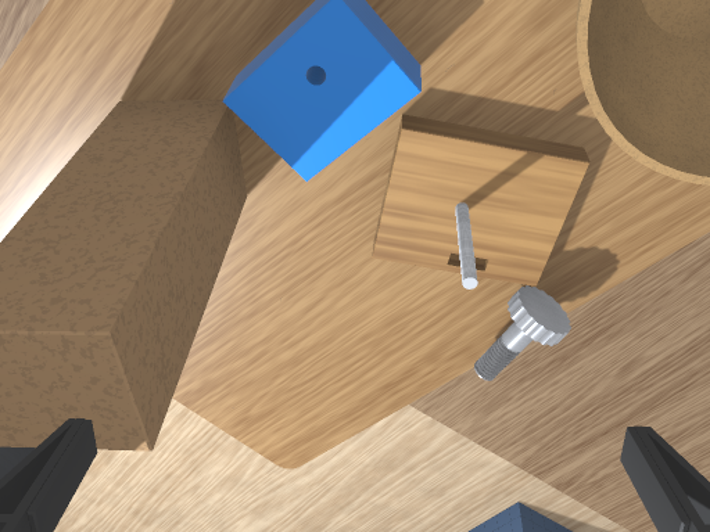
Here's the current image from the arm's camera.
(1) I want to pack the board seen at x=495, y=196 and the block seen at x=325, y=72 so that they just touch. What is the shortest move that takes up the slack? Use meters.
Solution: 0.014
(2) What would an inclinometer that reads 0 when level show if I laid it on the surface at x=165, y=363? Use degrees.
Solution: 90
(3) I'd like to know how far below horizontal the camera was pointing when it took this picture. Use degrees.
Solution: 52
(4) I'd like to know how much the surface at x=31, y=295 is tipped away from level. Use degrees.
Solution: 90
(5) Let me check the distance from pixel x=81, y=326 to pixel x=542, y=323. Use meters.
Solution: 0.263
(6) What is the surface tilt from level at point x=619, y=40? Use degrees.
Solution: 57
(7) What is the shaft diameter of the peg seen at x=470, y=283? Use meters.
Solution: 0.007
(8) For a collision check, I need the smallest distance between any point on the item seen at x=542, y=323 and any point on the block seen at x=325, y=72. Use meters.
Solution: 0.141
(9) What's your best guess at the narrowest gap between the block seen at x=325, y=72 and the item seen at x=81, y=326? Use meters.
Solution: 0.011
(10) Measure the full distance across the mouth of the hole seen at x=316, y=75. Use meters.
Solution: 0.009
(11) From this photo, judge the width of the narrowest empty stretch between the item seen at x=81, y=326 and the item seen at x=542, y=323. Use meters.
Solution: 0.167
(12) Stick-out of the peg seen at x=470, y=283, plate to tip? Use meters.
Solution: 0.065
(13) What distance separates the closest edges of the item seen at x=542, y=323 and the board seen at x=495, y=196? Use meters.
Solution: 0.007
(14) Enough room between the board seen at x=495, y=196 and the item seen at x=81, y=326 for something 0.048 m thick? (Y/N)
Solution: Y
